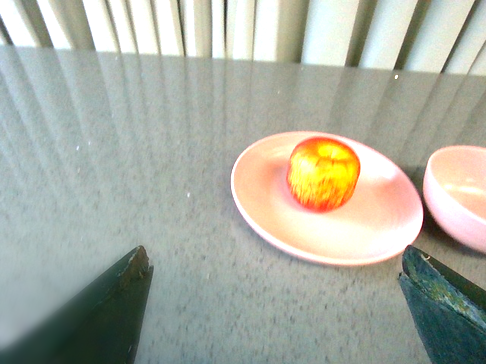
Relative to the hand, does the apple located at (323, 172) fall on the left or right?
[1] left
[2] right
[2]
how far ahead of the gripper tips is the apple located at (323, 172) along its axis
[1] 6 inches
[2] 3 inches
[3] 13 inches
[1]
